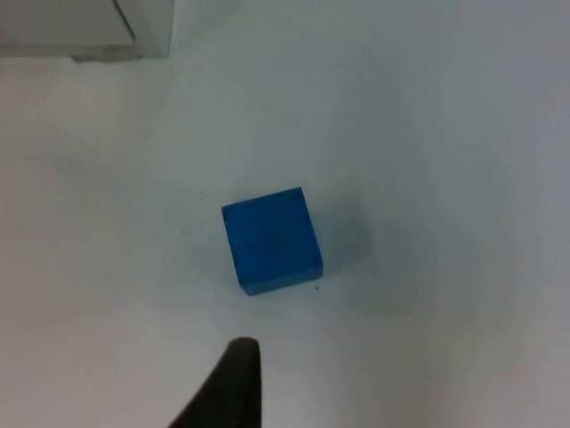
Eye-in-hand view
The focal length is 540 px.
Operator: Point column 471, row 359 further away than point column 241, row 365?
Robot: Yes
